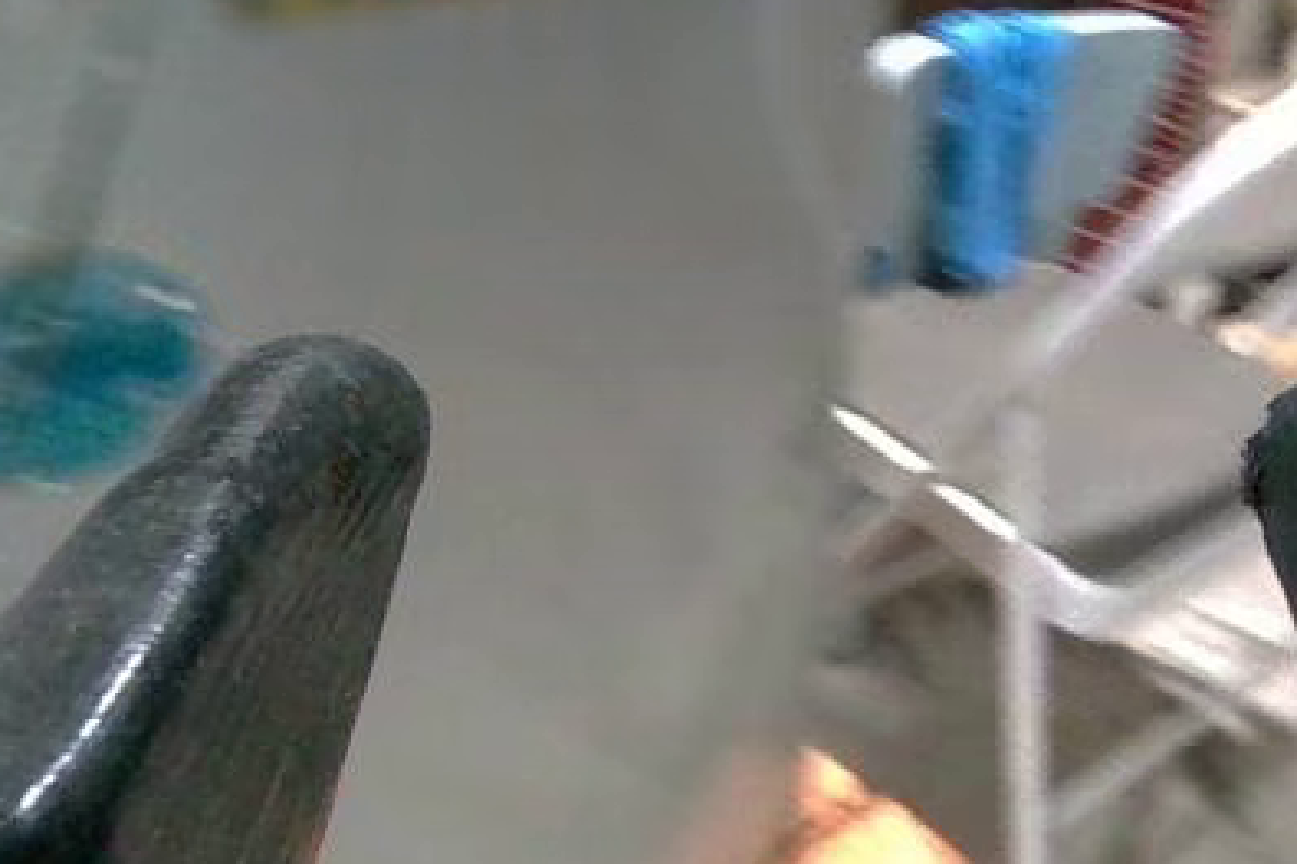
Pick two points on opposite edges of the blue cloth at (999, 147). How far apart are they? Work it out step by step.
Actual size: about 21.2 cm
Endpoints: (999, 11), (999, 284)
Size in the image = 284 - 11 = 273 px
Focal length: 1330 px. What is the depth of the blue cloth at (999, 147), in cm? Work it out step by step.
Depth = focal length * actual size / size in the image = 1330 * 21.2 / 273 = 103.3 cm
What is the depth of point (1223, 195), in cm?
66.3
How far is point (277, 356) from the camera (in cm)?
9.1
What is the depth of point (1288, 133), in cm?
65.3
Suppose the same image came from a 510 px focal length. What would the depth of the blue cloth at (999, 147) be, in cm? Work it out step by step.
Depth = focal length * actual size / size in the image = 510 * 21.2 / 273 = 39.6 cm
